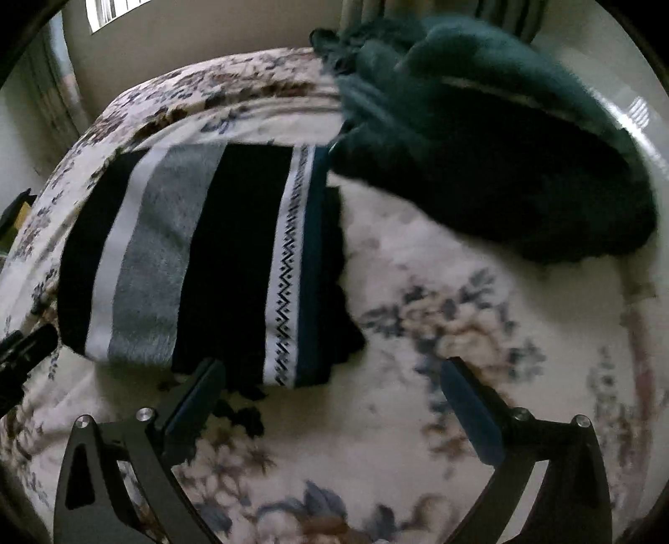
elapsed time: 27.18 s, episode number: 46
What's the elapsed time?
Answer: 27.18 s
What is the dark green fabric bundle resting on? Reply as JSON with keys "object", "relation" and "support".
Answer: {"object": "dark green fabric bundle", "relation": "on", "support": "floral bedspread"}
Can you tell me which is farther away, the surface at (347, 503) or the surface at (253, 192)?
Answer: Between the surface at (347, 503) and the surface at (253, 192), the greater distance from the camera belongs to the surface at (253, 192).
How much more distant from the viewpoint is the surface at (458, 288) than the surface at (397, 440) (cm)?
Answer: How much farther the surface at (458, 288) is than the surface at (397, 440) from the camera: 6.7 centimetres.
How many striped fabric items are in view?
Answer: Just one
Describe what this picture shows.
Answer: A wrist or gripper camera looks over a floral-patterned bedspread with a folded striped cloth and a dark green fabric bundle on it, with dark gripper fingers at the bottom edge.
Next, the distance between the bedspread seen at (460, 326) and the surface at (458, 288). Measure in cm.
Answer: The vector from the bedspread seen at (460, 326) to the surface at (458, 288) has a length of 4.7 centimetres.
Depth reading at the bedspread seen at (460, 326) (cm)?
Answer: The camera's distance to the bedspread seen at (460, 326) comes out to 27.1 centimetres.
